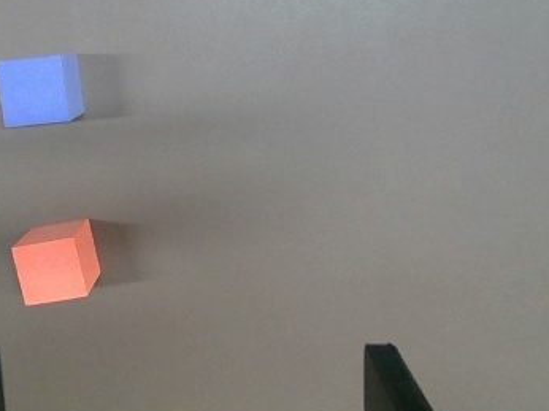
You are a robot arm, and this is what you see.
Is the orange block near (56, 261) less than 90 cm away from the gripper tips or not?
Yes.
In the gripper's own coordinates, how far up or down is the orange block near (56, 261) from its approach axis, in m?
Shift 0.109 m down.
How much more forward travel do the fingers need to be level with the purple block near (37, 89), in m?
Estimated 0.394 m.
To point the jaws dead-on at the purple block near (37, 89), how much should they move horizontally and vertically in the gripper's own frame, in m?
You'd move 0.153 m left and 0.053 m up.
